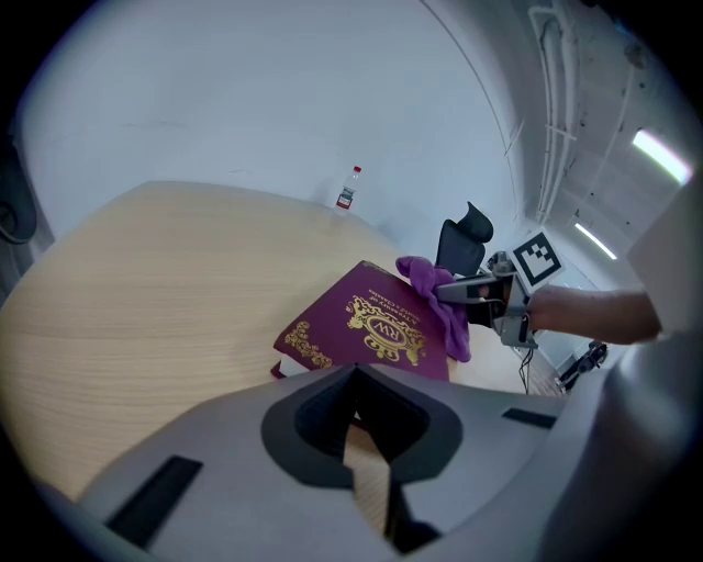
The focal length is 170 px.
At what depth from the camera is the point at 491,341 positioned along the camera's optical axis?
0.355 metres

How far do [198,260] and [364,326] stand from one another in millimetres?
248

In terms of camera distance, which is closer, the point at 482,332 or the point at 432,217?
the point at 482,332

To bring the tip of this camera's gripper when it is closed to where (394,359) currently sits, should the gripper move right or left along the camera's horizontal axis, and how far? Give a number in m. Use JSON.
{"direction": "right", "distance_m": 0.032}

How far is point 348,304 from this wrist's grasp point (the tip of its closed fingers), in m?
0.070

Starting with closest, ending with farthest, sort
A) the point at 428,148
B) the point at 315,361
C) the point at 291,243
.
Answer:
the point at 315,361
the point at 291,243
the point at 428,148

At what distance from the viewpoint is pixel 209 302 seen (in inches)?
6.01

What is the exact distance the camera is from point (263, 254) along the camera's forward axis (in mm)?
269

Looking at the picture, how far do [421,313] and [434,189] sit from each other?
128.4 centimetres

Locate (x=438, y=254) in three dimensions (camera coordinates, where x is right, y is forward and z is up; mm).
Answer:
(491, 846, 154)

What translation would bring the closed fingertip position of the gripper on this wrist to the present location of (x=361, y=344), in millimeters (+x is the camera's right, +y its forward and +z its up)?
(2, 27, 0)

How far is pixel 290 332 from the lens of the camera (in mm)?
118

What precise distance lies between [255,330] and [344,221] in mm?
632

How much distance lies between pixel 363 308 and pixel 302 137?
2.568ft

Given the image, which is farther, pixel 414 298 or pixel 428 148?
pixel 428 148

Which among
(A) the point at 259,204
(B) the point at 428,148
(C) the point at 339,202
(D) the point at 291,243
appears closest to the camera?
(D) the point at 291,243

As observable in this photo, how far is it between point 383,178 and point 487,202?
1.722 meters

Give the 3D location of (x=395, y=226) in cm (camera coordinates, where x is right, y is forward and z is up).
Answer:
(33.9, 116.4, 40.8)

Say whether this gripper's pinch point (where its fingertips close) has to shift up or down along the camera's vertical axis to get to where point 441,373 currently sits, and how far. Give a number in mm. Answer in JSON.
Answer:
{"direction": "down", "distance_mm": 43}

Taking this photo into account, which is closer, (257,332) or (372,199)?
(257,332)

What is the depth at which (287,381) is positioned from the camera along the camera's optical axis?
79 millimetres

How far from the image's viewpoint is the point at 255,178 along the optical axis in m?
0.580

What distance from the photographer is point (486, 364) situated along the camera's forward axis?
264 millimetres

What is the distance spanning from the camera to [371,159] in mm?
762

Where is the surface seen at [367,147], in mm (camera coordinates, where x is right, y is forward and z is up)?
(88, 708, 689)

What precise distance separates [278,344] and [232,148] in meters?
0.780

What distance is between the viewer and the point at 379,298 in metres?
0.209
